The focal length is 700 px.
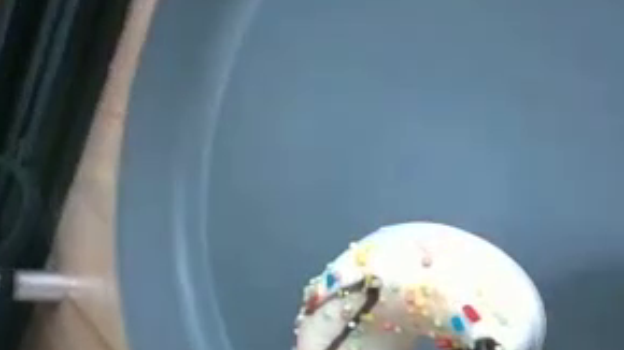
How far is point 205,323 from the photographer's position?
207 millimetres

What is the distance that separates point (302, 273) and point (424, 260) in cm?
7.8

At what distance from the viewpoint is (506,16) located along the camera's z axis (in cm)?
15.1

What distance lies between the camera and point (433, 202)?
158mm

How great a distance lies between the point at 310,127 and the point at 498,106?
5.8 centimetres

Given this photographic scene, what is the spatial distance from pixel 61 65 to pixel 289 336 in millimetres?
151

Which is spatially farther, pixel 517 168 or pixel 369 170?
pixel 369 170

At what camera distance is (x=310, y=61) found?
0.195 m

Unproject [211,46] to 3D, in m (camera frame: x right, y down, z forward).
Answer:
(-0.028, -0.037, 0.217)

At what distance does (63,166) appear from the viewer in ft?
0.965

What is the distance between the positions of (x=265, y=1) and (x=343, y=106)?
4.5 cm

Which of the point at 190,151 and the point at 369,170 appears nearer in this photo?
the point at 369,170

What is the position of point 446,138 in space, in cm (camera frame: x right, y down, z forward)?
(3.1, -0.8, 15.8)

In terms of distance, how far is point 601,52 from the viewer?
0.437 feet

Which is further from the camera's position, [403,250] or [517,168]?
[517,168]

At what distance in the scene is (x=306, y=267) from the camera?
0.604ft

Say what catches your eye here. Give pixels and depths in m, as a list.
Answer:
- cream sprinkled donut (416, 327): 0.109 m

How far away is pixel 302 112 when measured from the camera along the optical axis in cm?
19.5
